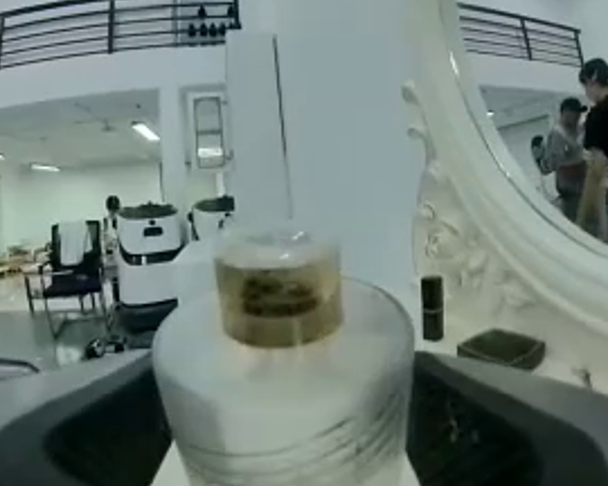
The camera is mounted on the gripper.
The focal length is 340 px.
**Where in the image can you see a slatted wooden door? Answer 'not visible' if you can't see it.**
not visible

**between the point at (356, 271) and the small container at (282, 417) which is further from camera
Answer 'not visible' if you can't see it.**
the point at (356, 271)

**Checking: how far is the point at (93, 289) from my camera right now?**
8.9ft

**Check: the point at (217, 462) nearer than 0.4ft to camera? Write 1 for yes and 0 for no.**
1

